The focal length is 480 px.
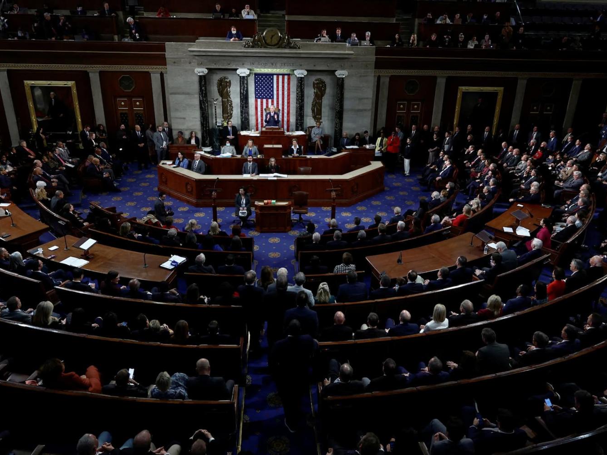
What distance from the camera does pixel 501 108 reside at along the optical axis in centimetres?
1847

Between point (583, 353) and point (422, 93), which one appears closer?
point (583, 353)

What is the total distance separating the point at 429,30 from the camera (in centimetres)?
1788

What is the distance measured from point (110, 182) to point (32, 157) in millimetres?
2577

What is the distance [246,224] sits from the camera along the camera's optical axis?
40.2 ft

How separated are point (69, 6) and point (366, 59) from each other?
10960 millimetres

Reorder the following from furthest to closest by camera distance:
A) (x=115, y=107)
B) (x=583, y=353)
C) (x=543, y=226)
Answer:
1. (x=115, y=107)
2. (x=543, y=226)
3. (x=583, y=353)

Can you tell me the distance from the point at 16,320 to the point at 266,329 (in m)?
3.38

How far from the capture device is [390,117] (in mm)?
18356

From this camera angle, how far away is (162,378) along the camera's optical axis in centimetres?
503

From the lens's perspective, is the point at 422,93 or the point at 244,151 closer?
the point at 244,151

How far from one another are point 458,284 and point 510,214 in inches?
154

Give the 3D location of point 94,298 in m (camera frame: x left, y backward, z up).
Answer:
(3.00, -7.04, -1.02)

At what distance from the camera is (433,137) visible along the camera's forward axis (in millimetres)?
17731

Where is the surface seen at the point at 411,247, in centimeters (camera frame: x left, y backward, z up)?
(-212, -941, -40)

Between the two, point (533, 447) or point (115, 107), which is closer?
point (533, 447)

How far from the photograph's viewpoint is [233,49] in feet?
53.1

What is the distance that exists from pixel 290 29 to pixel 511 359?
50.9 ft

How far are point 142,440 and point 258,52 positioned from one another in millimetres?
14328

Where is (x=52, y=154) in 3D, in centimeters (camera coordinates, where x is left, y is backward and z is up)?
(747, -1467, 219)

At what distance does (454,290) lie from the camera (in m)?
7.19

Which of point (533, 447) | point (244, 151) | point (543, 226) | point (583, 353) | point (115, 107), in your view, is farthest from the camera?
point (115, 107)

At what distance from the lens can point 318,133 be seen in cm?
1744
